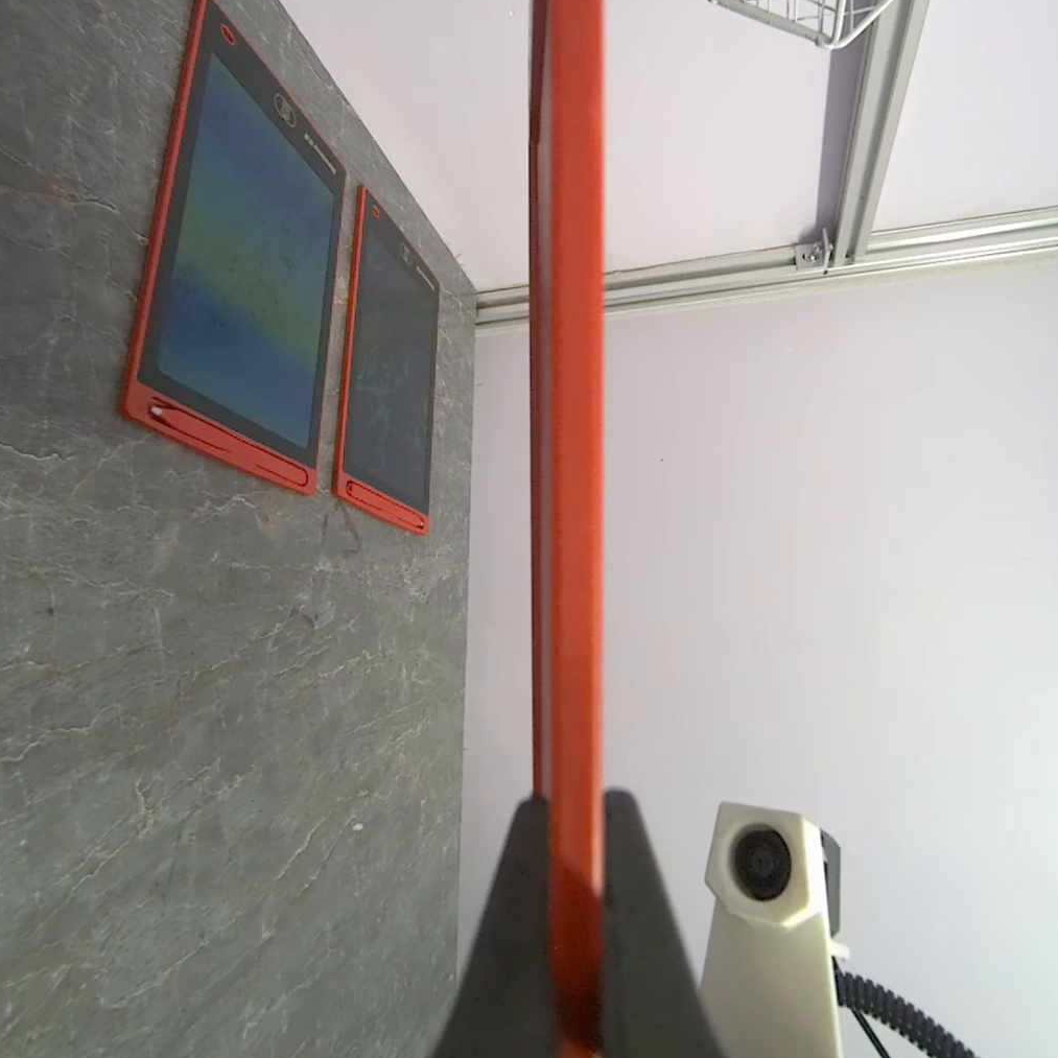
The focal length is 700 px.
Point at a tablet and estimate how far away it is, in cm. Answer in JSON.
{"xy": [229, 348], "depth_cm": 36.9}
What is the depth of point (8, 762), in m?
0.24
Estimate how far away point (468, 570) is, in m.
0.68
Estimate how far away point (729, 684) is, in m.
0.68
